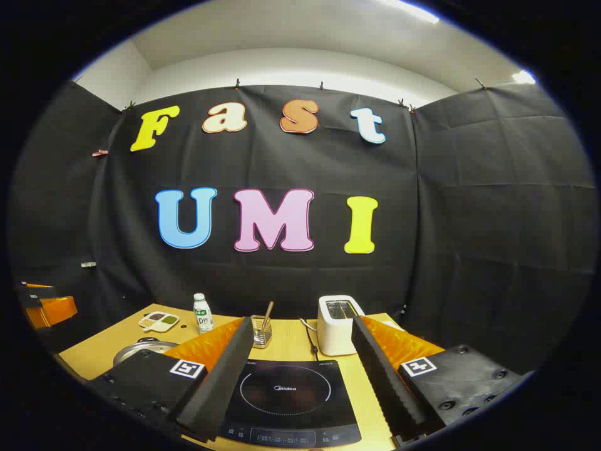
point 248,113 or point 449,281 farther away: Point 248,113.
straight-line distance point 248,113 to point 449,281: 146.7 cm.
range delta point 284,107 minus point 218,321: 23.8 cm.
point 218,321 → point 284,107 length: 127.7 cm.
point 471,202 distance from viewpoint: 72.3 cm.
straight-line distance point 186,185 to point 142,252: 46.0 cm.
point 142,252 depth: 80.3 cm.
